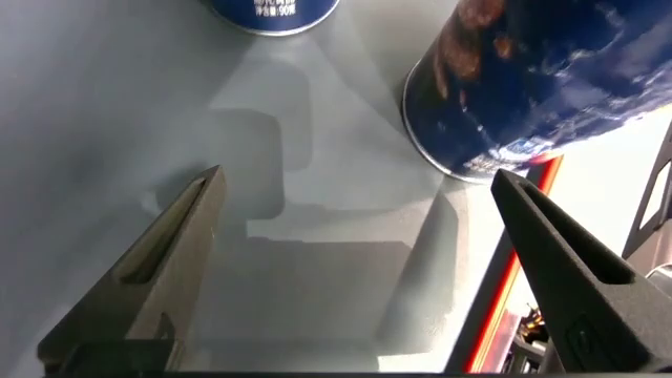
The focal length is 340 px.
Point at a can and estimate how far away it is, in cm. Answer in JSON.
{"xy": [267, 17], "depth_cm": 14.9}
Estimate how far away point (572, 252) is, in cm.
9.1
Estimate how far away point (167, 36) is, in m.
0.16
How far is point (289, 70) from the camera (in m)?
0.16
